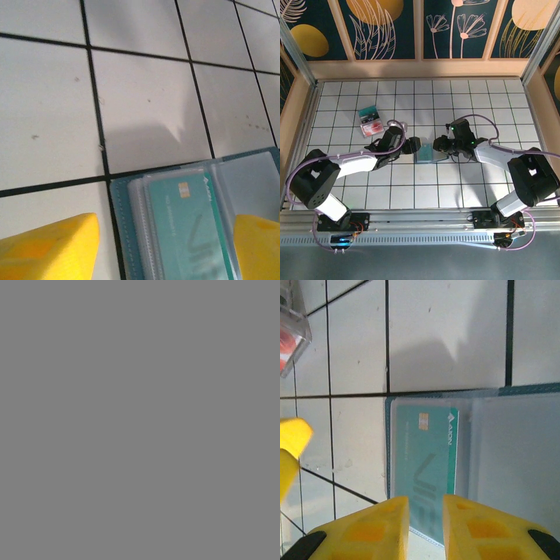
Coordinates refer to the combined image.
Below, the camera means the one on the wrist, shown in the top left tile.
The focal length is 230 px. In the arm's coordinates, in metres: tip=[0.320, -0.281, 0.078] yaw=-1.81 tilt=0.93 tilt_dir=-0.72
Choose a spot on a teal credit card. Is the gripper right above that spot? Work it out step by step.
Teal credit card: at (189, 227)
Where the gripper would land: (109, 223)
Gap right in the image ≈ 0.056 m
Gap up in the image ≈ -0.004 m
Image right, in the arm's axes = (cos(yaw), sin(yaw)) = (cos(-1.81), sin(-1.81)) = (-0.237, -0.972)
Image up, in the arm's axes = (-sin(yaw), cos(yaw)) = (0.972, -0.237)
Move = gap right × image right + gap up × image up = 0.056 × (-0.237, -0.972) + (-0.004) × (0.972, -0.237) = (-0.017, -0.053) m
Goal = tip + move = (0.320, -0.281) + (-0.017, -0.053) = (0.303, -0.334) m
Length of the move = √((-0.017)² + (-0.053)²) = 0.056 m
Lined up (within 0.02 m)? 0.056 ≥ 0.02, so no
